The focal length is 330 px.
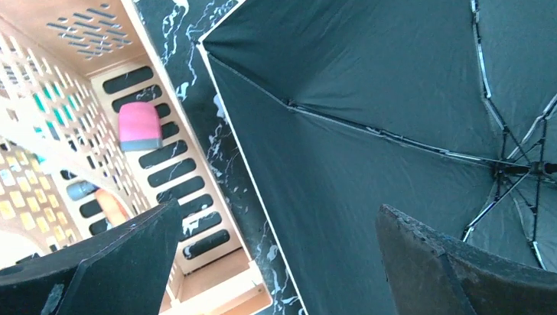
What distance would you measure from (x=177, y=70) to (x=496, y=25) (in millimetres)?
442

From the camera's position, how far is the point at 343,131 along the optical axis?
375mm

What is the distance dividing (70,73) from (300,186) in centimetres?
25.3

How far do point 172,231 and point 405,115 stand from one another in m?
0.362

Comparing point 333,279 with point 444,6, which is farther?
point 444,6

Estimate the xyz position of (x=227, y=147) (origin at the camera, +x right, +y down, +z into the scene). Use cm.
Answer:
(-6.3, -1.3, 41.0)

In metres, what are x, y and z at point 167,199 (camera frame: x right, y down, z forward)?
(-0.131, 0.049, 0.391)

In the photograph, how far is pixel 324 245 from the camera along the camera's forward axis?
0.282m

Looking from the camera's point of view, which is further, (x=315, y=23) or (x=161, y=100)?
(x=161, y=100)

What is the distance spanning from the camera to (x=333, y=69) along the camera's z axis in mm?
351

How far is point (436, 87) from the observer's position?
43.7 cm

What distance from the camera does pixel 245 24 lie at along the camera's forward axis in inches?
9.46

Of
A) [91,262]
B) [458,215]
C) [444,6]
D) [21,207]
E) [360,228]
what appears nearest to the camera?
[91,262]

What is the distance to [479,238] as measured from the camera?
1.539 ft

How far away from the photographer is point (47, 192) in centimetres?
33.8

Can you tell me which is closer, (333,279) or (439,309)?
(439,309)

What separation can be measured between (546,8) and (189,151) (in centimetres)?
53.6

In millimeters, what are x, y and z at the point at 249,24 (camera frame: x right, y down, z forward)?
(-21, -97, 243)

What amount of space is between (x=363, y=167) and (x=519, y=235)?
299 millimetres

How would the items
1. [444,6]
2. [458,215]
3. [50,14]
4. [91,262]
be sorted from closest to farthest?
[91,262] < [50,14] < [444,6] < [458,215]

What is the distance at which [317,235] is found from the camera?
0.278 m

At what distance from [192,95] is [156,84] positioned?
0.140 feet

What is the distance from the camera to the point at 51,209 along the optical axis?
0.331 metres
